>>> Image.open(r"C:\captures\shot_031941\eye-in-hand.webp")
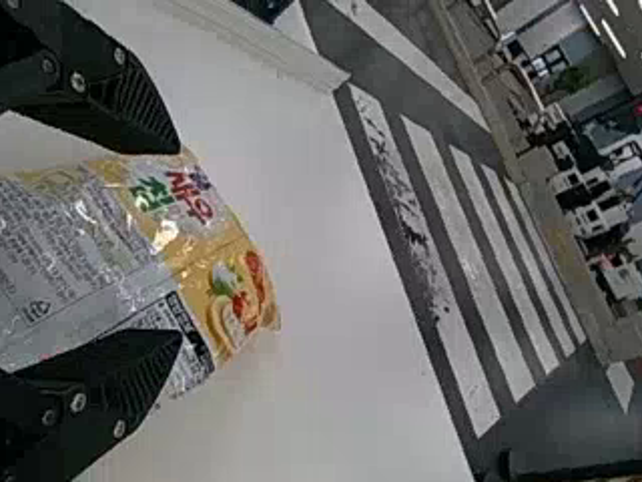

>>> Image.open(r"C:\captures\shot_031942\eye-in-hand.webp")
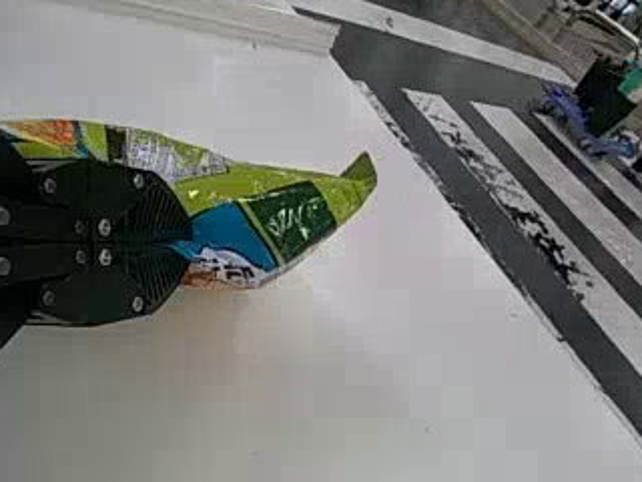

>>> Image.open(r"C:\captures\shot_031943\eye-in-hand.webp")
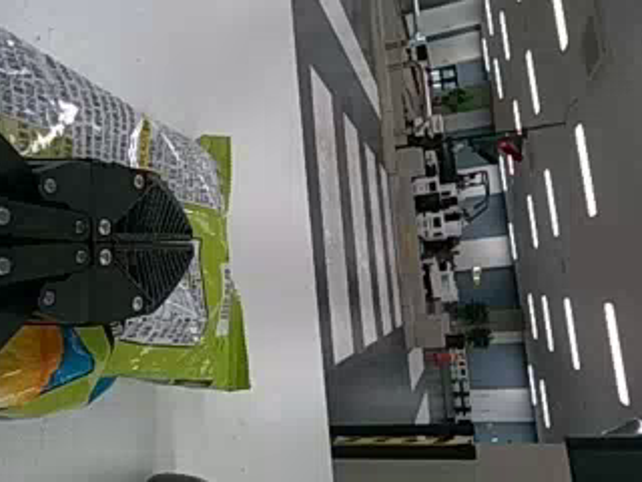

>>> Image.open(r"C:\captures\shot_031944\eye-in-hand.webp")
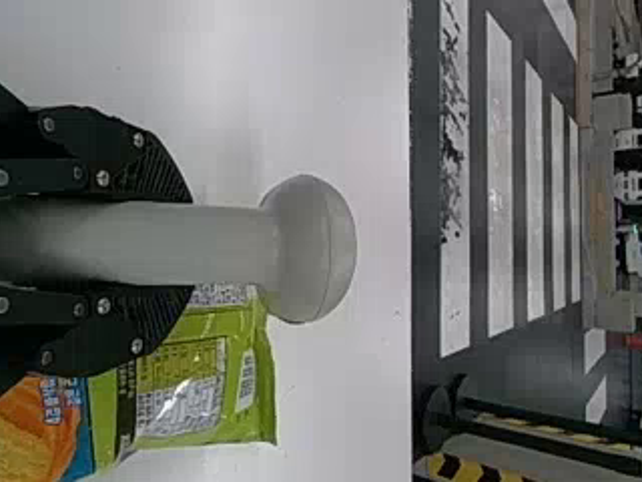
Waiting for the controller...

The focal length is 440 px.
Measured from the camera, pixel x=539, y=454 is 7.0 feet away.
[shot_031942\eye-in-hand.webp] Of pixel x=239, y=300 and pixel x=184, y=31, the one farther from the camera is pixel x=184, y=31.
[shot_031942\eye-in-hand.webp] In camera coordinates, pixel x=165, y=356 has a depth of 0.8 feet.
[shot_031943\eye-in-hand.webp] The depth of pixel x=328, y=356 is 9.7 feet.
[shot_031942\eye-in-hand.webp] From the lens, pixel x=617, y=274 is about 7.9 feet away.
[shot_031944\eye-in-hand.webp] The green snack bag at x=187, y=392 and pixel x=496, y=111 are 10.9 feet apart.
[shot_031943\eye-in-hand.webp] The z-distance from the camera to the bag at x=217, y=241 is 0.8 feet.
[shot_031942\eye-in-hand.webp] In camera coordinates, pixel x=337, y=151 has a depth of 1.6 feet.
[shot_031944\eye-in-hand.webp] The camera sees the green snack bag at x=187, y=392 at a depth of 0.8 feet.
